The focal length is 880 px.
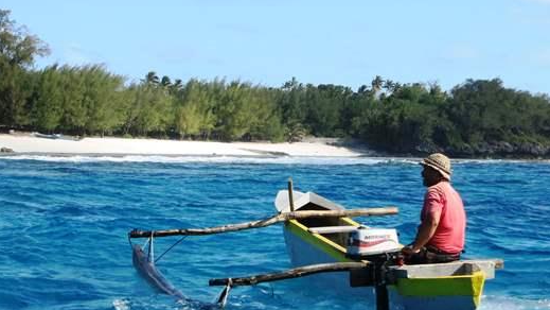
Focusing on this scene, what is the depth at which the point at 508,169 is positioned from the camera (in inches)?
2576

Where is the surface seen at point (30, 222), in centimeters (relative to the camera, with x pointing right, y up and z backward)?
(-539, -148, -1910)

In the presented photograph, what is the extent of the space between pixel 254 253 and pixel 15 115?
5669cm

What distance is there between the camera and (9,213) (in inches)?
817

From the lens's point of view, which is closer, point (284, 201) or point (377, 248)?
point (377, 248)

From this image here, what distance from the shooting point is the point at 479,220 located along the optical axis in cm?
2331

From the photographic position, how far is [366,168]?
191 feet

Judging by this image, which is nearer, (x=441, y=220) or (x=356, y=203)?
(x=441, y=220)

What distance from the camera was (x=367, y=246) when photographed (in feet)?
32.2

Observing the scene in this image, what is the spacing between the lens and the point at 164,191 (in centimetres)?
3052

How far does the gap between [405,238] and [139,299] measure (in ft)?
28.8

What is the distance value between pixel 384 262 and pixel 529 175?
46.1 metres

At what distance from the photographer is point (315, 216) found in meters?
13.5

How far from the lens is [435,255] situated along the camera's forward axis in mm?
10037

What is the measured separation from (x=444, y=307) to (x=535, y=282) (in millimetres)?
4387

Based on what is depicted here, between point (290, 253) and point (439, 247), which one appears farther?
point (290, 253)

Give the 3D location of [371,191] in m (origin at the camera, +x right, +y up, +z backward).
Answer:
(3.70, -1.42, -34.25)

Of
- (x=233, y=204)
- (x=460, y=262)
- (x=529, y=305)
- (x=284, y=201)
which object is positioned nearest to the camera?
(x=460, y=262)

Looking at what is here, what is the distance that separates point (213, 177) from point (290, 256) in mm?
27322

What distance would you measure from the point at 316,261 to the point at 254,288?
966 millimetres

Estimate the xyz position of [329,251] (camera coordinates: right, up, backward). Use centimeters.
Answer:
(71, -127, -1165)

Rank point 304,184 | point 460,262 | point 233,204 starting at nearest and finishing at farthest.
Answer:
1. point 460,262
2. point 233,204
3. point 304,184

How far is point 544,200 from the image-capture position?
31.4m
